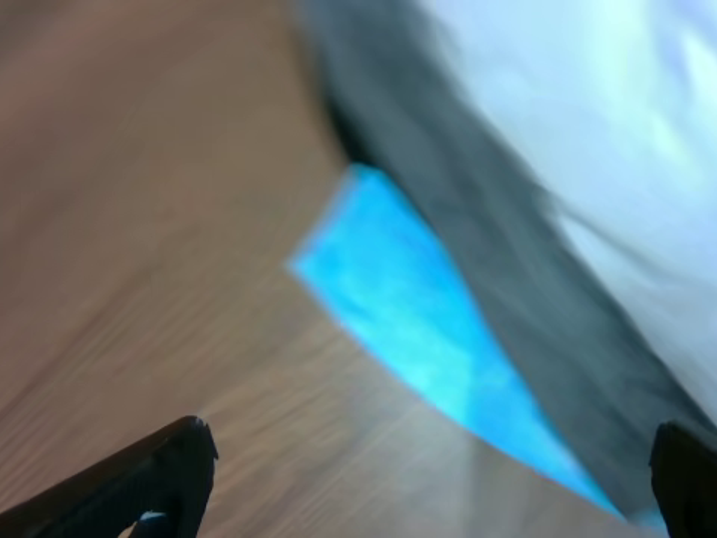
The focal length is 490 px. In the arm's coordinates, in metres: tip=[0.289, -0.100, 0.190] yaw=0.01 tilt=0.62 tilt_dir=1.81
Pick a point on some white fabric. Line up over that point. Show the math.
White fabric: pixel (702, 118)
Spot straight below the gripper: (485, 382)
Offset right in the image ~ 0.108 m
Offset up in the image ~ 0.128 m
Image right, in the arm's axes = (cos(yaw), sin(yaw)) = (cos(0.01), sin(0.01)) = (1.000, 0.010)
Image up, in the arm's axes = (-sin(yaw), cos(yaw)) = (-0.010, 1.000)
Move = offset right * image right + offset up * image up = 0.108 * (1.000, 0.010) + 0.128 * (-0.010, 1.000) = (0.107, 0.129) m
New position = tip + move = (0.289, -0.100) + (0.107, 0.129) = (0.396, 0.029) m
Length of the move = sqrt(0.107**2 + 0.129**2) = 0.168 m
Lined up before the move (within 0.02 m)? 0.168 >= 0.02, so no
